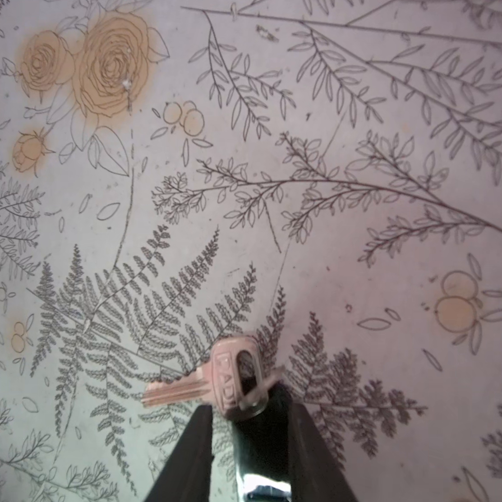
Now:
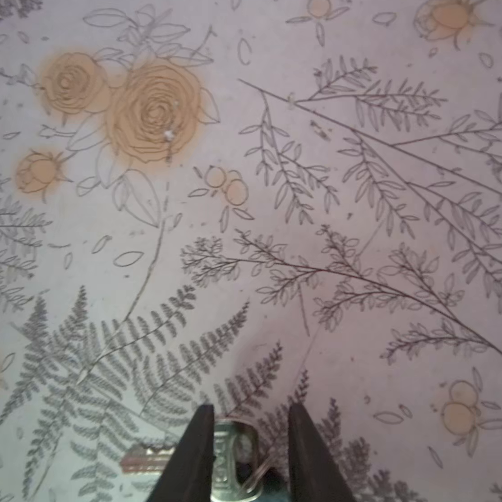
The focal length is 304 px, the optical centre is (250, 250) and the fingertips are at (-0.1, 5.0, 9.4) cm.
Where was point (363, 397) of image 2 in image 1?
[344, 306]
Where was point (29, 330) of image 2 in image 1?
[41, 292]
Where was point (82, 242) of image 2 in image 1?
[70, 205]
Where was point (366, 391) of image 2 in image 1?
[347, 299]
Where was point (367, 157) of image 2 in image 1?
[320, 47]
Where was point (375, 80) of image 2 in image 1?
out of view
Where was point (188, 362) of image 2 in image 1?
[171, 298]
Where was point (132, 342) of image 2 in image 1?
[122, 287]
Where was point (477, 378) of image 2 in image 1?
[475, 265]
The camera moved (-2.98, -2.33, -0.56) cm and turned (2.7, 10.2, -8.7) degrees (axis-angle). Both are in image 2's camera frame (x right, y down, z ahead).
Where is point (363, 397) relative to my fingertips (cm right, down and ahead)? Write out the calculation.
Same point in image 1: (344, 306)
Lens distortion: small
With the camera's turn undone = (344, 306) rotated by (-2.7, -10.2, 8.7) degrees = (278, 328)
Disparity in x = 278 - 363 = -85 px
Pixels from centre = 278 - 250 = 28 px
Depth = (focal length × move right - pixels from centre × move ahead) / disparity = (304 × (-2.98) - 28 × (-0.56)) / (-85) = (-905.92 - (-15.68)) / (-85) = -890.24 / (-85) = 10.5 cm
Right of the camera ≈ 3.9 cm
Down from the camera ≈ 4.8 cm
From the fingertips = (right, down, depth) - fingertips = (3.9, 4.8, 10.5) - (-0.1, 5.0, 9.4) = (4.0, -0.2, 1.1) cm
Between the fingers? maybe
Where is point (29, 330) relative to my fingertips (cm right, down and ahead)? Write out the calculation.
Same point in image 1: (41, 292)
Lens distortion: small
With the camera's turn undone = (41, 292) rotated by (-2.7, -10.2, 8.7) degrees = (-59, 273)
Disparity in x = -59 - 29 = -88 px
Pixels from centre = -59 - 250 = -309 px
Depth = (focal length × move right - pixels from centre × move ahead) / disparity = (304 × (-2.98) - (-309) × (-0.56)) / (-88) = (-905.92 - 173.04) / (-88) = -1078.96 / (-88) = 12.3 cm
Right of the camera = (x - centre x) × depth / focal length = (29 - 250) × 12.3 / 304 = -8.9 cm
Down from the camera = (y - centre y) × depth / focal length = (330 - 250) × 12.3 / 304 = 3.2 cm
From the fingertips = (right, down, depth) - fingertips = (-8.9, 3.2, 12.3) - (-0.1, 5.0, 9.4) = (-8.8, -1.8, 2.9) cm
Between the fingers? no
